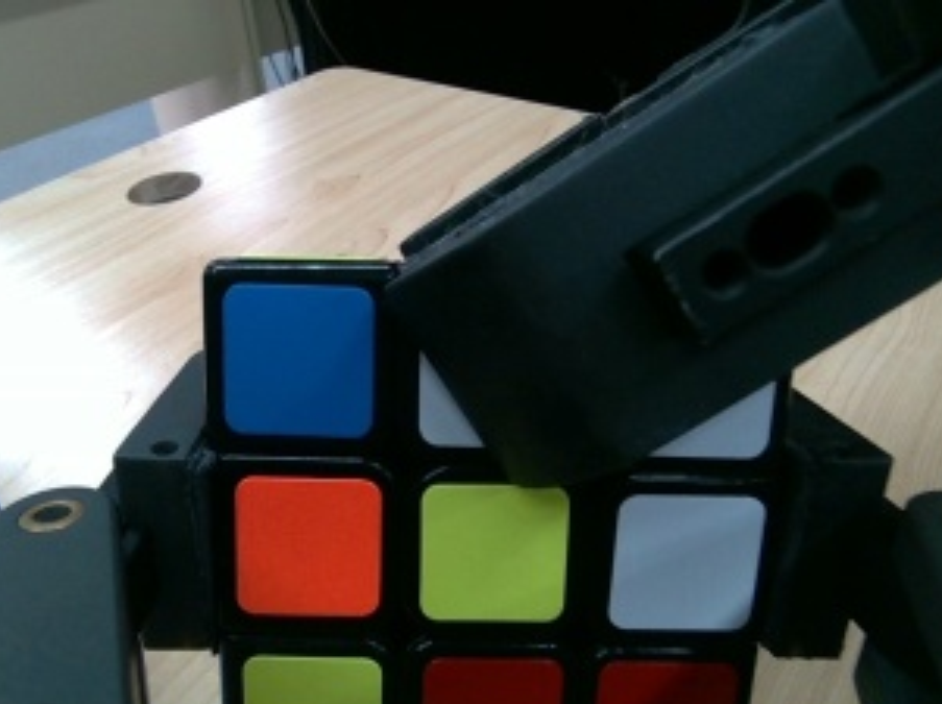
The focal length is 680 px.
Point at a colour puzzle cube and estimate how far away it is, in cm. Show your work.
Location: (452, 611)
Opposite edges: (183, 505), (780, 505)
Apparent size = 780 - 183 = 597 px
True size: about 6.6 cm
Distance from the camera = focal length * true size / apparent size = 680 * 6.6 / 597 = 7.5 cm
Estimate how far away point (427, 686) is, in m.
0.079
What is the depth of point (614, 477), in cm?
7.4
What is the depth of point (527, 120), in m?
0.489
